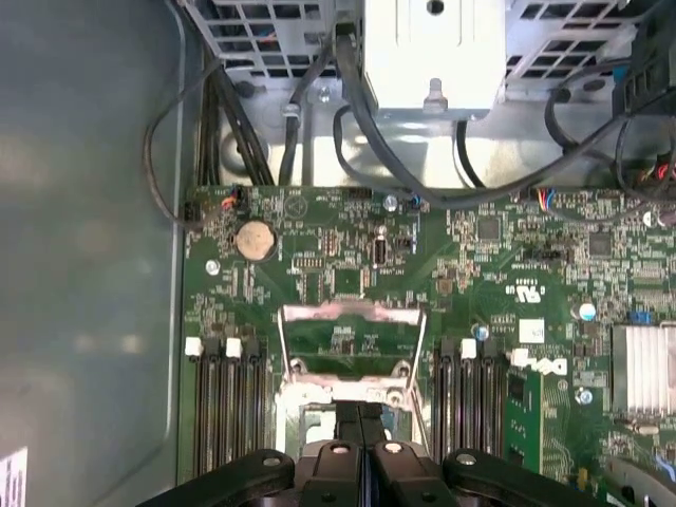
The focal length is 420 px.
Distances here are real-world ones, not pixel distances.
How far from pixel <98, 136> is pixel <454, 363>? -> 18.7cm
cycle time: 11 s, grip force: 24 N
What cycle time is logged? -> 11 s
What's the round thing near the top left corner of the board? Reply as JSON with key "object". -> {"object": "coin cell battery"}
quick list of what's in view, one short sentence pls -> A green circuit board with memory slots, a metal bracket, a coin cell, a heatsink and black cables, in a metal case with a black gripper at the bottom.
Pixel <193, 186> from the point located at <351, 313>, distance? -> 11.0cm
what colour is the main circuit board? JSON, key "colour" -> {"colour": "green"}
